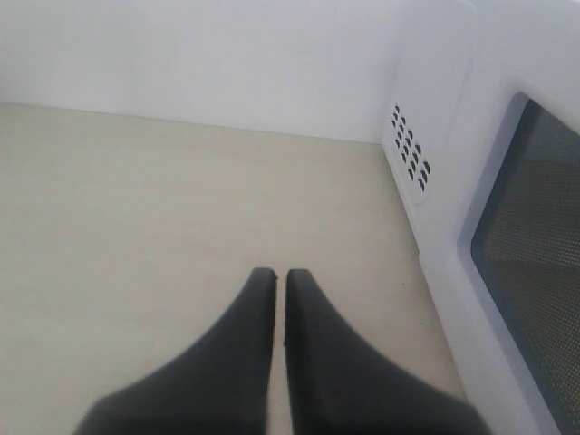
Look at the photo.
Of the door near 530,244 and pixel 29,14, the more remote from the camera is pixel 29,14.
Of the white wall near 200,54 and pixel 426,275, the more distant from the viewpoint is the white wall near 200,54.
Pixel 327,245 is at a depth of 46 cm.
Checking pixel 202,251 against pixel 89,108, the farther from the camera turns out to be pixel 89,108.
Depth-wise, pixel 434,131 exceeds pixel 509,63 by 13 cm.
